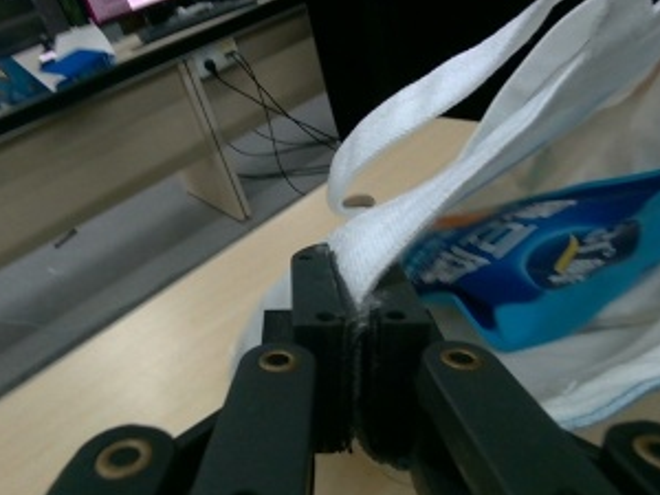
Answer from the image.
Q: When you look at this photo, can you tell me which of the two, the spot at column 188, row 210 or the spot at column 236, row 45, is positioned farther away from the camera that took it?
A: The spot at column 188, row 210
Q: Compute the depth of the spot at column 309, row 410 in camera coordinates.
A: Around 0.06 metres
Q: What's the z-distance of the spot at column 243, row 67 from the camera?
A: Around 1.78 metres
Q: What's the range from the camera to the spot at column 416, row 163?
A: Around 0.67 metres
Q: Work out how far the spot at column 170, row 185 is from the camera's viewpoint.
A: Around 2.56 metres
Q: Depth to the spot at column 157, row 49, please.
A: Around 1.52 metres
